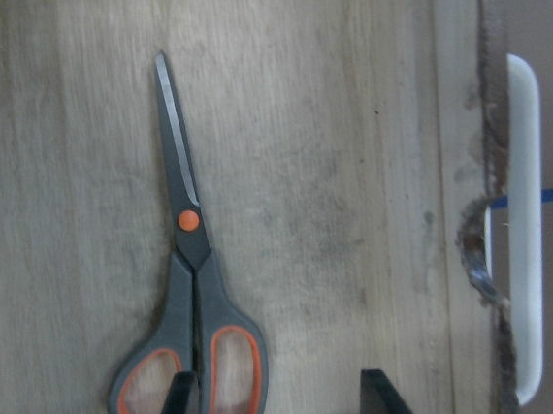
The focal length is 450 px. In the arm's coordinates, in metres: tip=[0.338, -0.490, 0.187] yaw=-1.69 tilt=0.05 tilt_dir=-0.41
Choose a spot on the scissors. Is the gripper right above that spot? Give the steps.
Scissors: pixel (200, 318)
Where the gripper would land: (267, 335)
Error right in the image ≈ -0.033 m
Error up in the image ≈ 0.013 m
Image right, in the arm's axes = (cos(yaw), sin(yaw)) = (cos(-1.69), sin(-1.69)) = (-0.119, -0.993)
Image up, in the arm's axes = (-sin(yaw), cos(yaw)) = (0.993, -0.119)
Move = error right × image right + error up × image up = -0.033 × (-0.119, -0.993) + 0.013 × (0.993, -0.119) = (0.017, 0.031) m
Goal = tip + move = (0.338, -0.490) + (0.017, 0.031) = (0.355, -0.459) m
Distance to move = √(0.017² + 0.031²) = 0.035 m
Lined up (within 0.02 m)? 0.035 ≥ 0.02, so no
